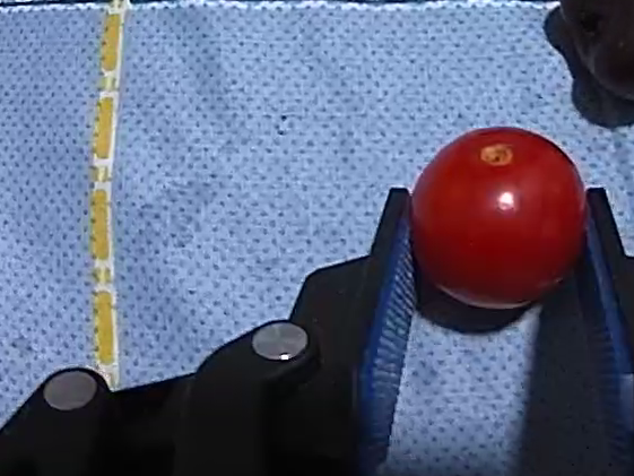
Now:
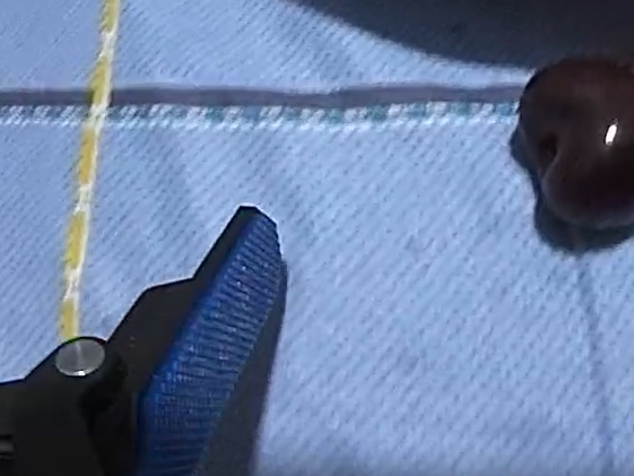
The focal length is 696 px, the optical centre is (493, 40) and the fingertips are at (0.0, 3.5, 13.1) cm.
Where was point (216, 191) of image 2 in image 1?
[257, 72]
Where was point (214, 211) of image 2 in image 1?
[256, 93]
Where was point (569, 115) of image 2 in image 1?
out of view
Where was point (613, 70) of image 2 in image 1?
out of view
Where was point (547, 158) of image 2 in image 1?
[589, 37]
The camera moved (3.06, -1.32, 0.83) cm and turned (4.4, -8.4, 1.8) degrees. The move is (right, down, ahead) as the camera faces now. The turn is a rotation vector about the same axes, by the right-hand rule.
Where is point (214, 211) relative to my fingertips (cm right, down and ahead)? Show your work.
In image 1: (256, 93)
Lens distortion: too large to triangulate
Depth by eye ~ 13.4 cm
Right of the camera ~ -5.8 cm
Down from the camera ~ 3.6 cm
From the fingertips = (right, down, depth) - fingertips = (-5.8, 3.6, 13.4) - (0.0, 3.5, 13.1) = (-5.8, 0.1, 0.3) cm
Between the fingers? no
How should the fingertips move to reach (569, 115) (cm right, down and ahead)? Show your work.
In image 1: out of view, so can't triangulate
Depth by eye ~ 12.4 cm
Right of the camera = (x - centre x) * depth / focal length = (569 - 493) * 12.4 / 696 = 1.4 cm
Down from the camera = (y - centre y) * depth / focal length = (115 - 40) * 12.4 / 696 = 1.3 cm
From the fingertips = (right, down, depth) - fingertips = (1.4, 1.3, 12.4) - (0.0, 3.5, 13.1) = (1.4, -2.2, -0.7) cm
Between the fingers? no
